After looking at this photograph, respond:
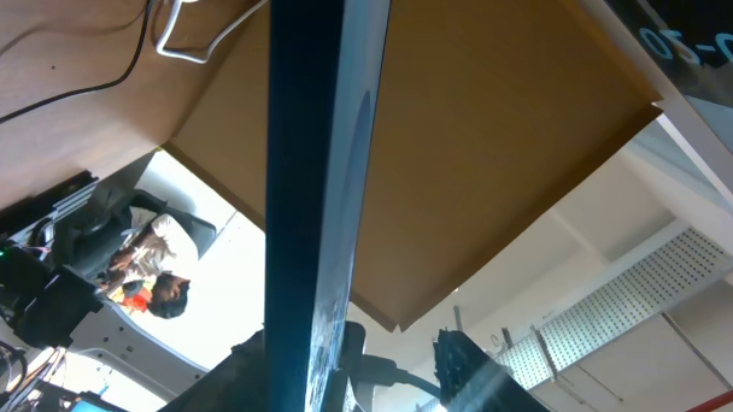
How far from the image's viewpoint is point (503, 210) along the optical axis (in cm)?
94.7

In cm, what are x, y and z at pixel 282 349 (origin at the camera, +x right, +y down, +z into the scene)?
(-1.5, 2.6, 7.0)

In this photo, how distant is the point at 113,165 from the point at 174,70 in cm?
21.3

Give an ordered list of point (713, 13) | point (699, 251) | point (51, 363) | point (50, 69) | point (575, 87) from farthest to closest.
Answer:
point (699, 251)
point (51, 363)
point (575, 87)
point (713, 13)
point (50, 69)

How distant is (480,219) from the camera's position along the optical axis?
96.2 centimetres

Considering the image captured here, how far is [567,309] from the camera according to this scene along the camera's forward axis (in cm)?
250.5

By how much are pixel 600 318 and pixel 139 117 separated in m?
2.527

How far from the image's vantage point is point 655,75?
28.53 inches

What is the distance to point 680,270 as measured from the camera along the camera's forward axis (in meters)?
2.110

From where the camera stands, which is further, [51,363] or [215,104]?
[51,363]

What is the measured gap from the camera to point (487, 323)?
10.417 ft

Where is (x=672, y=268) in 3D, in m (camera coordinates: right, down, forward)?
(1.700, 0.346, 2.130)

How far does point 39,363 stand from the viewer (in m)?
1.281

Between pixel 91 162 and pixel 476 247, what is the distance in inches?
32.68

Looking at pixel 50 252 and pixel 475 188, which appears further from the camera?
pixel 475 188

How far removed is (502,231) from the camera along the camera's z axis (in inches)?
38.43

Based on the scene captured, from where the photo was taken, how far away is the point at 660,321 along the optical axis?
82.57 inches

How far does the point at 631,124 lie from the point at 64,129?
1001 millimetres

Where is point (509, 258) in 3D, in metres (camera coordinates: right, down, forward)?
(1.052, 0.387, 2.860)

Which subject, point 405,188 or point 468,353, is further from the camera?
point 405,188

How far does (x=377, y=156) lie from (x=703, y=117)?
62.5 cm

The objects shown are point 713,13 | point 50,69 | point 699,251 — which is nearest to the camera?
point 50,69

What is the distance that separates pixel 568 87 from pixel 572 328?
2088 millimetres
